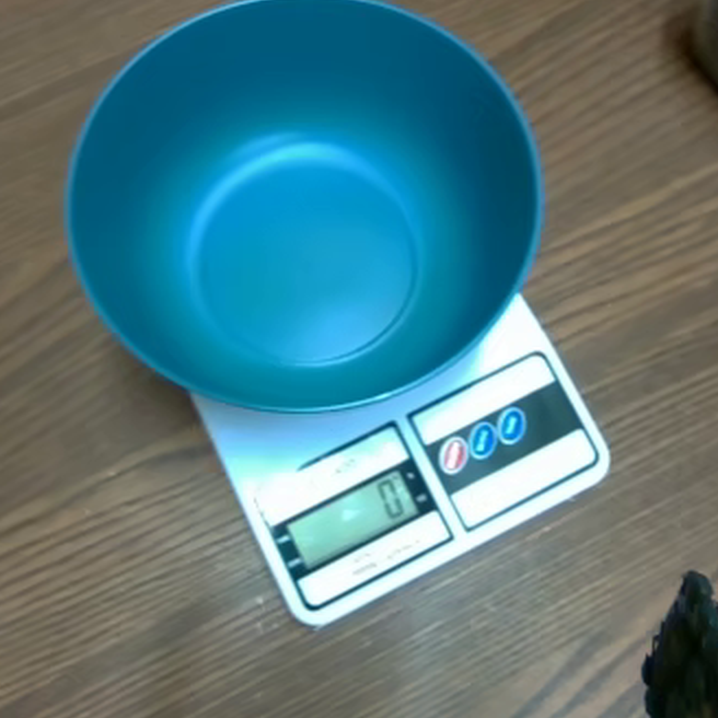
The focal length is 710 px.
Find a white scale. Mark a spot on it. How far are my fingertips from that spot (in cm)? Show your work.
Where the fingertips would meet: at (326, 629), depth ≈ 9.5 cm
White scale: at (381, 484), depth ≈ 30.1 cm
Ahead = object depth - fingertip depth = 30.1 - 9.5 = 20.6 cm
Right of the fingertips ≈ 2.1 cm
Down from the fingertips ≈ 1.1 cm
Distance = sqrt(ahead^2 + right^2 + down^2) = sqrt(20.6^2 + 2.1^2 + 1.1^2) = 20.7 cm
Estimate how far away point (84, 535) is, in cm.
31.3
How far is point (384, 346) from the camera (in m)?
0.30
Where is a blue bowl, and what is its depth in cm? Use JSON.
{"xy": [309, 200], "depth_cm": 32.1}
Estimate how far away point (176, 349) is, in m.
0.28
